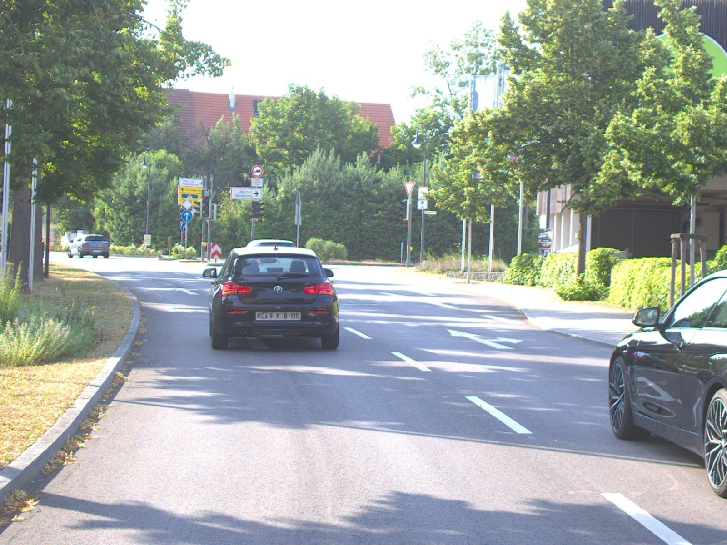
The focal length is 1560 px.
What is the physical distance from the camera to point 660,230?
7465 cm

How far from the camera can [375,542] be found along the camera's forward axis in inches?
314

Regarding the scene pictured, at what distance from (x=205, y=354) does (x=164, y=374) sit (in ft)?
9.95

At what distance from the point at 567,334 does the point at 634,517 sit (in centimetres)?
1715

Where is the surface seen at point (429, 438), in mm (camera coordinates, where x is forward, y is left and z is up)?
(12201, -515, -1296)

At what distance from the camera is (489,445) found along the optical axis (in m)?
11.8

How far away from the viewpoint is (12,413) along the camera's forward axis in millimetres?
12464

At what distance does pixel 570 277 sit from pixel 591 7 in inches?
371

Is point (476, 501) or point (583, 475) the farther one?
point (583, 475)

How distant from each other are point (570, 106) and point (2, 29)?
20.6 m

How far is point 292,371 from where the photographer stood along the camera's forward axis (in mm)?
18327

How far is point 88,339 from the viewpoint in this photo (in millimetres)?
19069

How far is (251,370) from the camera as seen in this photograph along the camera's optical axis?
60.3ft

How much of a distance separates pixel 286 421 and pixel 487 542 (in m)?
5.35

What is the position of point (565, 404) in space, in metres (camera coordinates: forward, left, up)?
(14.87, -1.92, -1.25)

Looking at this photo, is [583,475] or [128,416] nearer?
[583,475]

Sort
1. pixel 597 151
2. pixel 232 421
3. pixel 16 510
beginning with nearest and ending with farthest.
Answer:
pixel 16 510 < pixel 232 421 < pixel 597 151

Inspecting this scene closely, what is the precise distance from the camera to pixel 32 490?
9.41m

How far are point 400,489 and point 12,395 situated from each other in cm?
551

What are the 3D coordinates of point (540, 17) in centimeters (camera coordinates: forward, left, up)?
(3803, -431, 619)

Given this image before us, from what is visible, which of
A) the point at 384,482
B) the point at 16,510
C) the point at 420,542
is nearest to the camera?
the point at 420,542

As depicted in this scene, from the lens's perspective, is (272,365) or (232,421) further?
(272,365)

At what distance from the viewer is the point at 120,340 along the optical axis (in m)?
21.5
